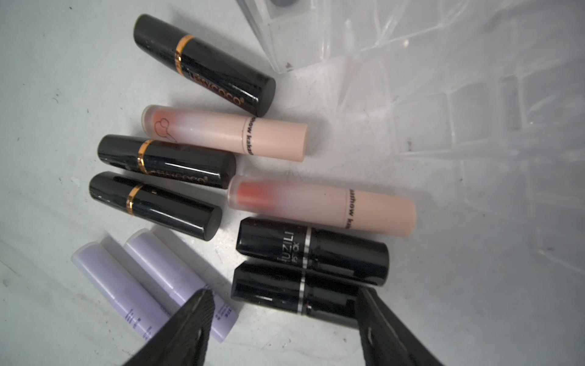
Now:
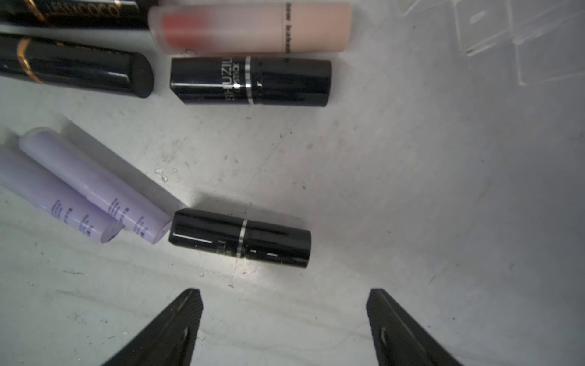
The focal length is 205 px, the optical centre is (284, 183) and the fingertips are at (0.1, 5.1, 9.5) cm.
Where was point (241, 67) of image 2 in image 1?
[301, 246]
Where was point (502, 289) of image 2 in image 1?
out of view
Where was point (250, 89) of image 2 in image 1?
[306, 265]
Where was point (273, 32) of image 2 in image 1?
[336, 211]
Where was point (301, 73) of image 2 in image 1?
[359, 258]
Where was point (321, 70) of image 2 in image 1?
[378, 258]
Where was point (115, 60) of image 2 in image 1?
[196, 215]
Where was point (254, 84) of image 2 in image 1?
[311, 261]
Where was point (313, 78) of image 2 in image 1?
[371, 265]
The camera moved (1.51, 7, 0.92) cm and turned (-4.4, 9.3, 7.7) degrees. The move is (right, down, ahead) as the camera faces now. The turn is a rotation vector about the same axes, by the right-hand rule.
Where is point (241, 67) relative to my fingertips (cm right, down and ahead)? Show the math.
Match in image 1: (301, 246)
Lens distortion: small
Without the rotation = (301, 246) rotated by (4.4, -9.3, -7.7) degrees = (275, 228)
Disparity in y = 228 − 67 = 161 px
Pixels from centre = 228 − 183 = 45 px
Depth = (focal length × move down − pixels from centre × move ahead) ÷ disparity = (205 × 7 − 45 × 0.92) ÷ 161 = (1435 − 41.4) ÷ 161 = 1393.6 ÷ 161 = 8.7 cm
Right of the camera ≈ -1.8 cm
Down from the camera ≈ -4.6 cm
From the fingertips = (right, down, depth) − fingertips = (-1.8, -4.6, 8.7) − (0.1, 5.1, 9.5) = (-1.9, -9.7, -0.8) cm
Between the fingers? no
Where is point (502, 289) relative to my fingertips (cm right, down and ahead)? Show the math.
Match in image 1: out of view, so can't triangulate
Depth by eye ≈ 13.3 cm
Right of the camera ≈ 14.2 cm
Down from the camera ≈ 6.4 cm
From the fingertips = (right, down, depth) − fingertips = (14.2, 6.4, 13.3) − (0.1, 5.1, 9.5) = (14.1, 1.3, 3.8) cm
Between the fingers? no
